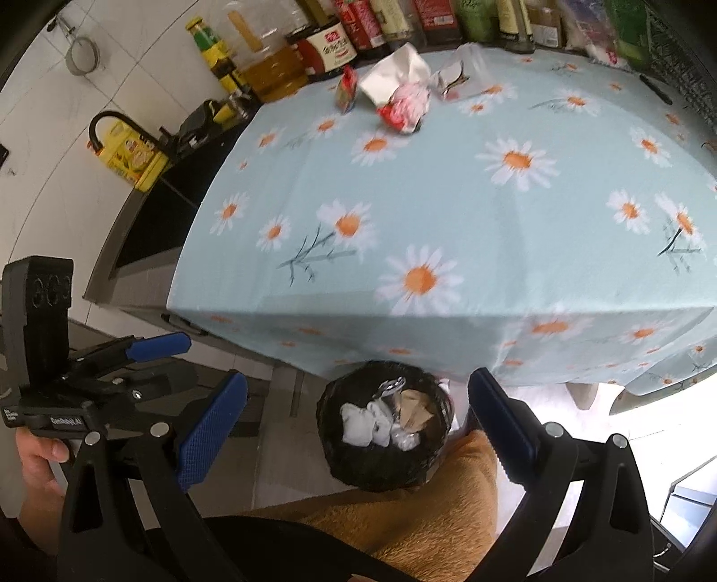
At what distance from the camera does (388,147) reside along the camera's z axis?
230mm

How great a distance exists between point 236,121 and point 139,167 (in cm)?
35.2

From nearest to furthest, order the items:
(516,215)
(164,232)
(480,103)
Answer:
1. (516,215)
2. (480,103)
3. (164,232)

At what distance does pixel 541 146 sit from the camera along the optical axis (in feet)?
0.55

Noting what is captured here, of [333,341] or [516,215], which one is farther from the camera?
[333,341]

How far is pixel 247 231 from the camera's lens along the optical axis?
0.855ft

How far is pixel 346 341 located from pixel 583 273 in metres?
0.21

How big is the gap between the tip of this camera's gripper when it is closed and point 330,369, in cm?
45.2

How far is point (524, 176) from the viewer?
0.17 m

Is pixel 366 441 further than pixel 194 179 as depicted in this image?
No

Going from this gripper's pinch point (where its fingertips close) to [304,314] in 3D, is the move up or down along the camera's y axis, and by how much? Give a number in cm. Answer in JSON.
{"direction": "up", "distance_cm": 2.4}

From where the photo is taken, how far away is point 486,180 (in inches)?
6.96

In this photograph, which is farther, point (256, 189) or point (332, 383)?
point (332, 383)

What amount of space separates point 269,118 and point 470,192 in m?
0.37

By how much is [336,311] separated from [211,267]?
168mm

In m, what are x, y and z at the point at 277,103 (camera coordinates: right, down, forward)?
(-0.144, -0.356, 0.399)

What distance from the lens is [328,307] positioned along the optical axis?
0.622 ft

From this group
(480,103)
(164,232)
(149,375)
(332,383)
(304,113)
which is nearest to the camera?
(149,375)

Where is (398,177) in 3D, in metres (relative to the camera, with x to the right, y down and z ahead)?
(0.035, -0.098, 0.209)

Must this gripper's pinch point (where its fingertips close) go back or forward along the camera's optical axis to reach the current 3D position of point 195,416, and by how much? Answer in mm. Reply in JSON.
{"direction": "back", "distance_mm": 57}

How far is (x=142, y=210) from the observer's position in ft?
1.78

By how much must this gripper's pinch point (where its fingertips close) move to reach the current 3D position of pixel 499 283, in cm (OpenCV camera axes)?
(8.5, -4.5, 1.9)

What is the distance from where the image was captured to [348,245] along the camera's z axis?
7.94 inches

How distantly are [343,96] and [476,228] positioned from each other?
231 millimetres

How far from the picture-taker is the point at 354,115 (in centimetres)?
27.7

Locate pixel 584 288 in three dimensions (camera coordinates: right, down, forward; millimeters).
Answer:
(138, -5, 123)

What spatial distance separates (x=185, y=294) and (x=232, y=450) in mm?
989
